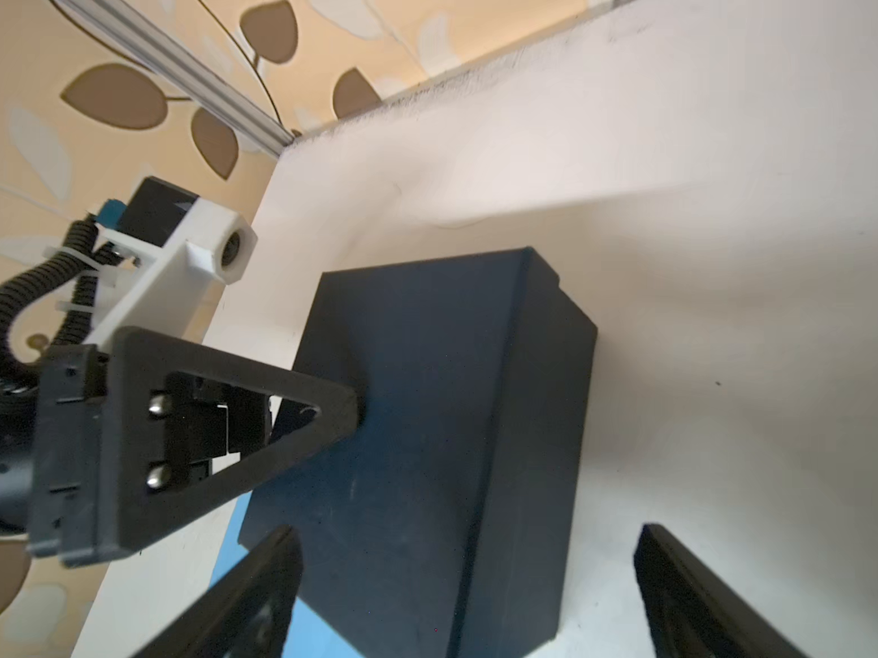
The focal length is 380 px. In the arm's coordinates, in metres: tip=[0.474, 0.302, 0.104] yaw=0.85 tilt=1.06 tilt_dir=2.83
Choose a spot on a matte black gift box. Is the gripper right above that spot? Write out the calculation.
Matte black gift box: pixel (442, 411)
Where the gripper would land: (588, 539)
Error right in the image ~ -0.019 m
Error up in the image ~ 0.038 m
Image right, in the arm's axes = (cos(yaw), sin(yaw)) = (cos(0.85), sin(0.85)) = (0.660, 0.751)
Image up, in the arm's axes = (-sin(yaw), cos(yaw)) = (-0.751, 0.660)
Move = error right * image right + error up * image up = -0.019 * (0.660, 0.751) + 0.038 * (-0.751, 0.660) = (-0.041, 0.011) m
New position = tip + move = (0.474, 0.302) + (-0.041, 0.011) = (0.433, 0.313) m
Length of the move = sqrt((-0.041)**2 + 0.011**2) = 0.042 m
Lined up (within 0.02 m)? 0.042 >= 0.02, so no
